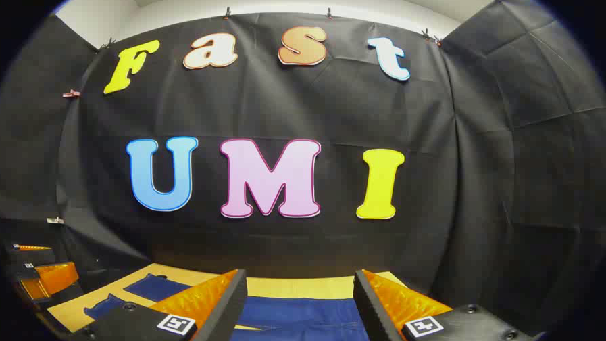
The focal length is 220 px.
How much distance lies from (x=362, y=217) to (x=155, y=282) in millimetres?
869

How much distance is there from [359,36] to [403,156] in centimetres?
66.0

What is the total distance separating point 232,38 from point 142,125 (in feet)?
1.87

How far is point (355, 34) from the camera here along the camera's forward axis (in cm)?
79.7

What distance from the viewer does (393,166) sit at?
2.559 feet

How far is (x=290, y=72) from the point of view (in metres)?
0.76

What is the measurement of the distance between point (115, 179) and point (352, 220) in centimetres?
99.1

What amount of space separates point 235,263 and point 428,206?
0.84 m

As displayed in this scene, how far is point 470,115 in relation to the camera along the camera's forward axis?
712 mm

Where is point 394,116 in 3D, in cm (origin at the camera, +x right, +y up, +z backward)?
(36.4, 24.8, -78.0)

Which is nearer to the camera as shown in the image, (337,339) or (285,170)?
(337,339)

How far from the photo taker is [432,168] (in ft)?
2.59

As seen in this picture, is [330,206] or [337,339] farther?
[330,206]

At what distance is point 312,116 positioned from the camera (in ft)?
2.47

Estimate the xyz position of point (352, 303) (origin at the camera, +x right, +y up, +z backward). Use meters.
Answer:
(0.172, -0.496, -0.574)

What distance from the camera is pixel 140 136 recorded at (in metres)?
0.67

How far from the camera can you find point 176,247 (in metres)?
0.71

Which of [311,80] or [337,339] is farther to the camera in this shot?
[311,80]

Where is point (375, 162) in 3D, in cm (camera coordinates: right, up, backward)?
(27.3, 3.7, -77.2)

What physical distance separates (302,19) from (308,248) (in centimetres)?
114.7

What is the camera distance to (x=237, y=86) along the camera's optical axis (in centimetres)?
73.2
